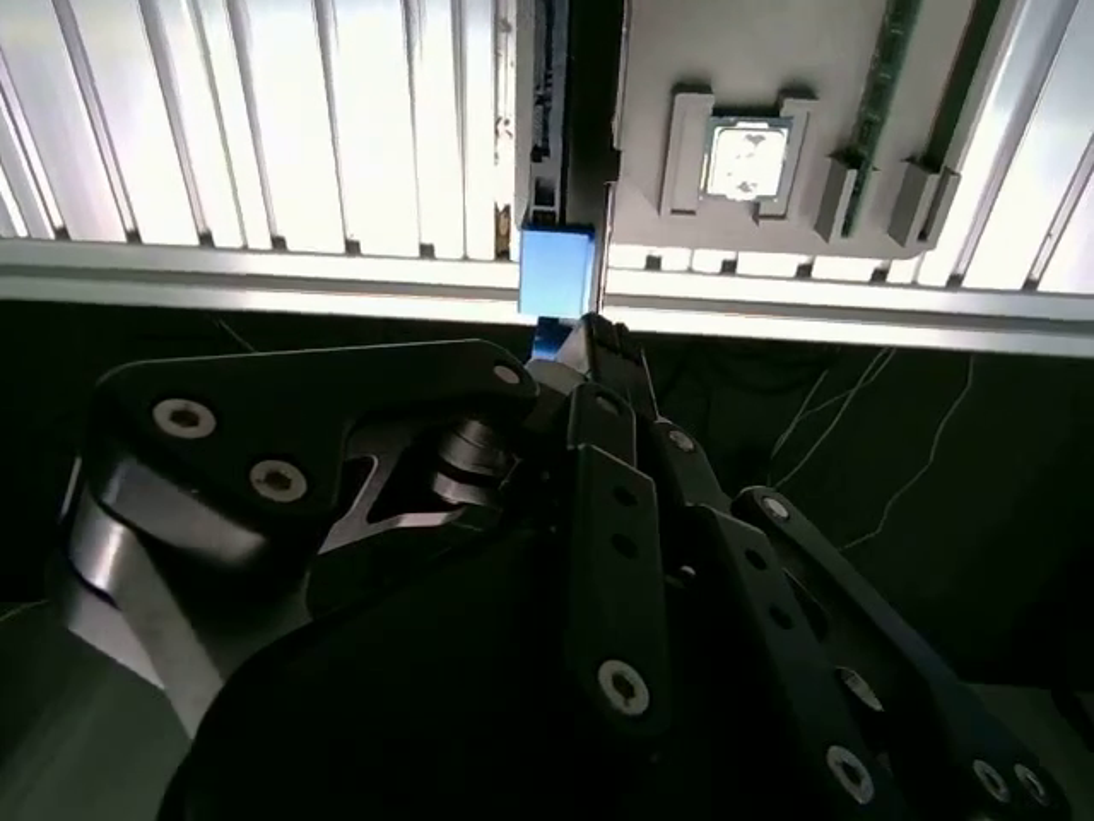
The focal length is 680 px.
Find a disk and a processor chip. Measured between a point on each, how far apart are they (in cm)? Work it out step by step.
Disk: pixel (558, 269), depth ≈ 19.2 cm
Processor chip: pixel (747, 159), depth ≈ 30.6 cm
Difference across the image ≈ 11.5 cm
Depth difference = 30.6 − 19.2 = 11.4 cm
Total distance = √(difference across the image² + depth difference²) = √(11.5² + 11.4²) = 16.2 cm
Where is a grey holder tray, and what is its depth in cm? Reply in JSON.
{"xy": [718, 214], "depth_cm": 32.9}
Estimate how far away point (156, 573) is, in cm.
7.2
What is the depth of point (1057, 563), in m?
1.648
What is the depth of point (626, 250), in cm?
35.2
